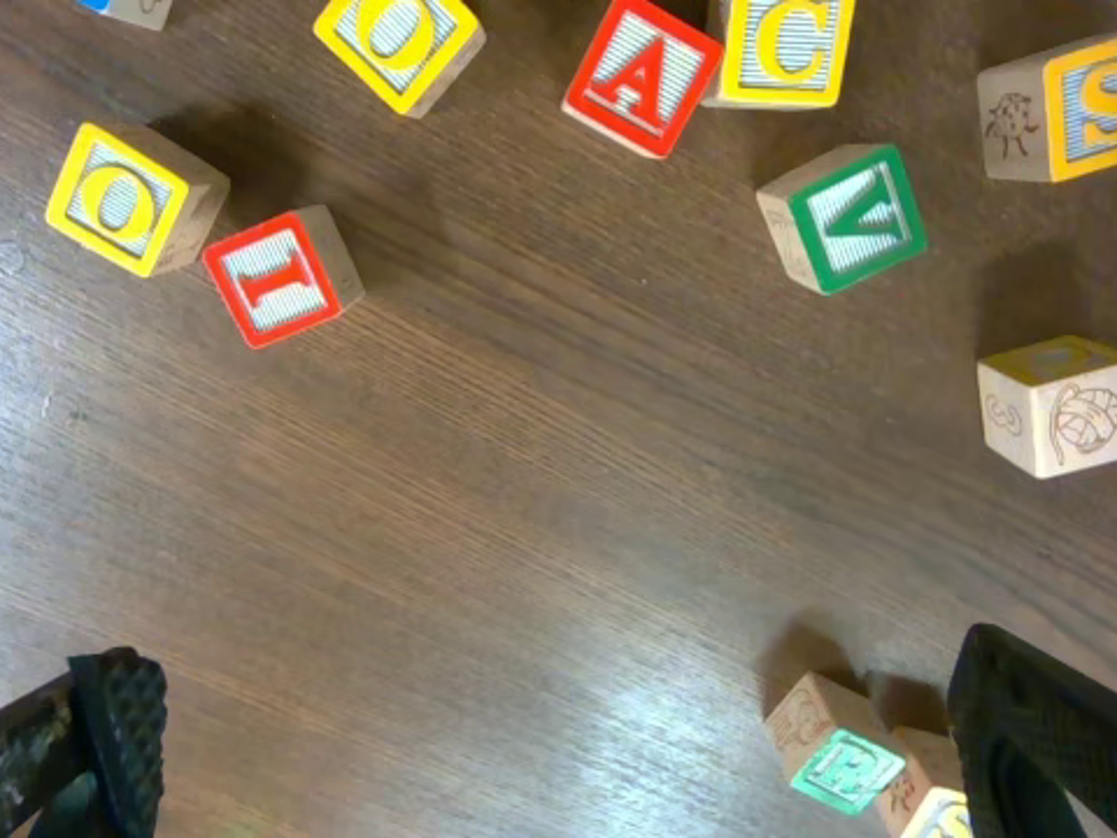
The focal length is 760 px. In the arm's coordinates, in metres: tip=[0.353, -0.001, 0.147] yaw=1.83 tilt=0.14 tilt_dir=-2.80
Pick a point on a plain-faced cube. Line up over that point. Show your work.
Plain-faced cube: pixel (1057, 408)
Where the gripper would land: (537, 372)
Gap right in the image ≈ 0.150 m
Gap up in the image ≈ 0.000 m
Image right, in the arm's axes = (cos(yaw), sin(yaw)) = (cos(1.83), sin(1.83)) = (-0.256, 0.967)
Image up, in the arm's axes = (-sin(yaw), cos(yaw)) = (-0.967, -0.256)
Move = gap right × image right + gap up × image up = 0.150 × (-0.256, 0.967) + 0.000 × (-0.967, -0.256) = (-0.038, 0.145) m
Goal = tip + move = (0.353, -0.001) + (-0.038, 0.145) = (0.315, 0.144) m
Length of the move = √((-0.038)² + 0.145²) = 0.150 m
Already lined up (within 0.02 m)? 0.150 ≥ 0.02, so no
